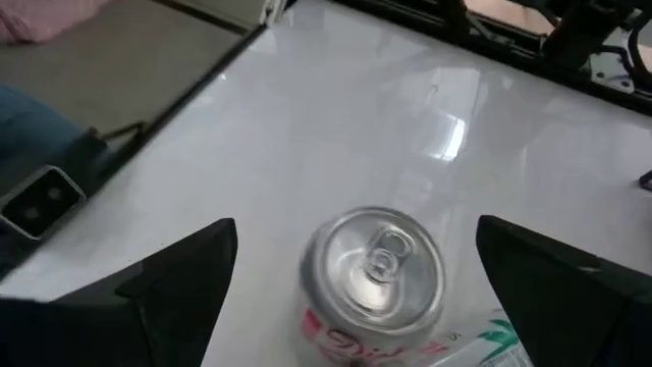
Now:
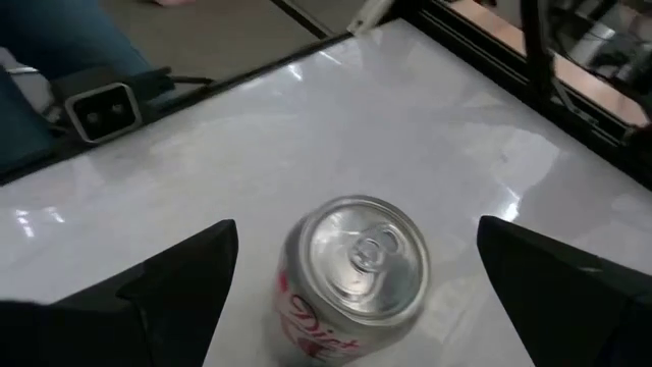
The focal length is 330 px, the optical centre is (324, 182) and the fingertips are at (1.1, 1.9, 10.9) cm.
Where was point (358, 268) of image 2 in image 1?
[378, 282]
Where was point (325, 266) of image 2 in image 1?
[347, 291]
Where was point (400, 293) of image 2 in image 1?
[421, 290]
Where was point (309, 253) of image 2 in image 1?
[328, 284]
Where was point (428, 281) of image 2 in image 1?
[443, 273]
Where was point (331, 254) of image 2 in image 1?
[348, 277]
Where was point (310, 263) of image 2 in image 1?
[333, 293]
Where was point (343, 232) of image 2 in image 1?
[352, 252]
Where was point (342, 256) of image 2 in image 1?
[360, 275]
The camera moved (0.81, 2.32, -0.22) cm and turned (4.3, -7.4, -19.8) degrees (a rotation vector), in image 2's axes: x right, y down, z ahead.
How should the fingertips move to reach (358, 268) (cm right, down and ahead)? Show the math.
In image 1: (378, 282)
Lens distortion: small
Corrected for the turn = (378, 282) rotated by (-4.3, 7.4, 19.8) degrees = (380, 333)
Disparity in y = 333 − 268 = 65 px
Pixels from centre = 333 − 182 = 151 px
Depth = (focal length × move down − pixels from centre × move ahead) / disparity = (330 × 2.32 − 151 × (-0.22)) / 65 = (765.6 − (-33.22)) / 65 = 798.82 / 65 = 12.3 cm
Right of the camera = (x − centre x) × depth / focal length = (358 − 324) × 12.3 / 330 = 1.3 cm
Down from the camera = (y − centre y) × depth / focal length = (268 − 182) × 12.3 / 330 = 3.2 cm
Offset = (right, down, depth) − fingertips = (1.3, 3.2, 12.3) − (1.1, 1.9, 10.9) = (0.2, 1.3, 1.4) cm
Between the fingers? maybe
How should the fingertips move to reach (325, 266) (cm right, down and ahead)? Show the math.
In image 1: (347, 291)
Lens distortion: small
Corrected for the turn = (347, 291) rotated by (-4.3, 7.4, 19.8) degrees = (346, 329)
Disparity in y = 329 − 266 = 63 px
Pixels from centre = 329 − 182 = 147 px
Depth = (focal length × move down − pixels from centre × move ahead) / disparity = (330 × 2.32 − 147 × (-0.22)) / 63 = (765.6 − (-32.34)) / 63 = 797.94 / 63 = 12.7 cm
Right of the camera = (x − centre x) × depth / focal length = (325 − 324) × 12.7 / 330 = 0.0 cm
Down from the camera = (y − centre y) × depth / focal length = (266 − 182) × 12.7 / 330 = 3.2 cm
Offset = (right, down, depth) − fingertips = (0.0, 3.2, 12.7) − (1.1, 1.9, 10.9) = (-1.1, 1.3, 1.8) cm
Between the fingers? no
